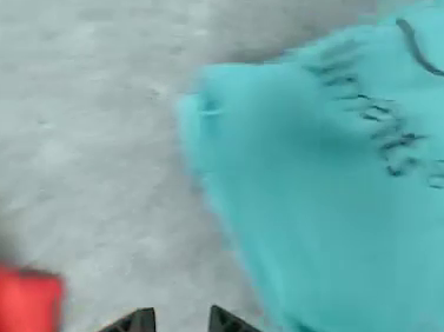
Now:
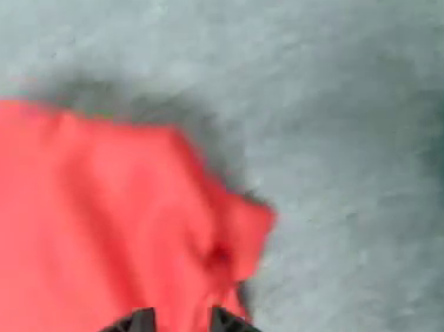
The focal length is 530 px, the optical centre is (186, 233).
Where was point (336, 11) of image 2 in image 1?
[67, 74]
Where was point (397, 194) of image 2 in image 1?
[176, 228]
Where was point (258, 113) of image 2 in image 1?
[23, 188]
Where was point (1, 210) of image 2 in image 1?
out of view
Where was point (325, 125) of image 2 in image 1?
[89, 181]
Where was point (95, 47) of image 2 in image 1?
out of view
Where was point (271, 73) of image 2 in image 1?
[24, 147]
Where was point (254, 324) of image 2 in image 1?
out of view
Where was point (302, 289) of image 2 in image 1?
out of view
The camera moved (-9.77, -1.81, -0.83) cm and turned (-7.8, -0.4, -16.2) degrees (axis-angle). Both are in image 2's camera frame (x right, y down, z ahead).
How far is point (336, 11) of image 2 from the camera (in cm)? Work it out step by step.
Match in image 1: (67, 74)
Lens distortion: small
With the camera's turn undone = (67, 74) rotated by (7.8, 0.4, 16.2) degrees = (127, -36)
Disparity in x = 127 - 336 = -209 px
Pixels from centre = 127 - 186 = -59 px
Depth = (focal length * move right - pixels from centre * move ahead) / disparity = (530 * (-9.77) - (-59) * (-0.83)) / (-209) = (-5178.1 - 48.97) / (-209) = -5227.07 / (-209) = 25.0 cm
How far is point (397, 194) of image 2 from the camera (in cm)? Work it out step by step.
Match in image 1: (176, 228)
Lens distortion: small
With the camera's turn undone = (176, 228) rotated by (7.8, 0.4, 16.2) degrees = (192, 154)
Disparity in x = 192 - 397 = -205 px
Pixels from centre = 192 - 186 = 6 px
Depth = (focal length * move right - pixels from centre * move ahead) / disparity = (530 * (-9.77) - 6 * (-0.83)) / (-205) = (-5178.1 - (-4.98)) / (-205) = -5173.12 / (-205) = 25.2 cm
